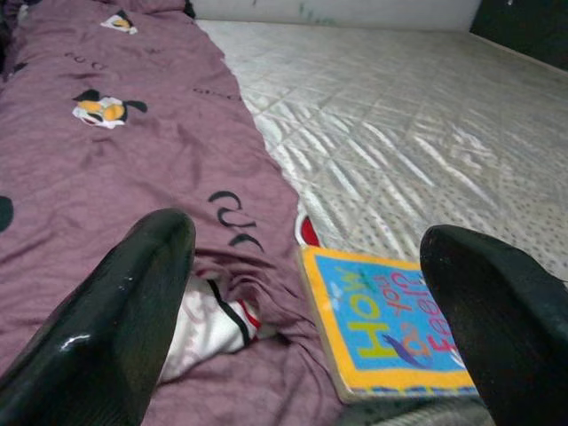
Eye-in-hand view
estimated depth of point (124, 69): 76.3 cm
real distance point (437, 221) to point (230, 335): 35.6 cm
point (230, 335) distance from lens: 31.2 cm
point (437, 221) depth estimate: 52.6 cm
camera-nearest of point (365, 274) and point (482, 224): Point (365, 274)
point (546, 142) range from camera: 80.3 cm
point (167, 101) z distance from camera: 67.3 cm
